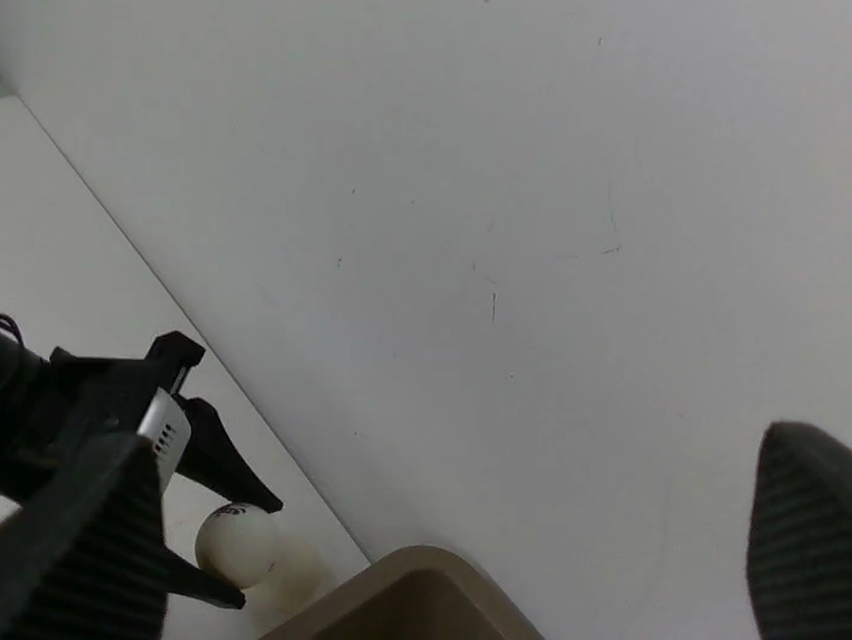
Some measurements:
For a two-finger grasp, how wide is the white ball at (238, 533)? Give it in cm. 4.1 cm
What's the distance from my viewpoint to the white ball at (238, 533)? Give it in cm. 54.6 cm
